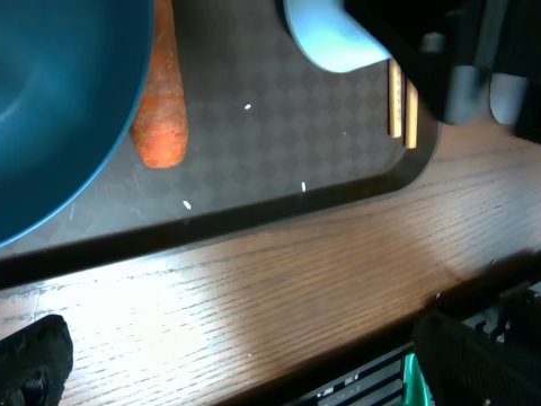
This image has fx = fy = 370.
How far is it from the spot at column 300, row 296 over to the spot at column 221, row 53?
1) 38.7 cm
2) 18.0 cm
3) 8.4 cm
2
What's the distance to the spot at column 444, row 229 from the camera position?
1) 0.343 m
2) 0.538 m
1
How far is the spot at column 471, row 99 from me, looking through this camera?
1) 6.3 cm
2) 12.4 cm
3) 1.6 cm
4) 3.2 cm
2
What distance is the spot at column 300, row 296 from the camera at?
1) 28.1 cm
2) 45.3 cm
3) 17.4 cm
1
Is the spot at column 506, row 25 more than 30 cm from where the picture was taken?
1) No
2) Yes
1
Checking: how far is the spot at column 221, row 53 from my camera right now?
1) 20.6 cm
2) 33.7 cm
1
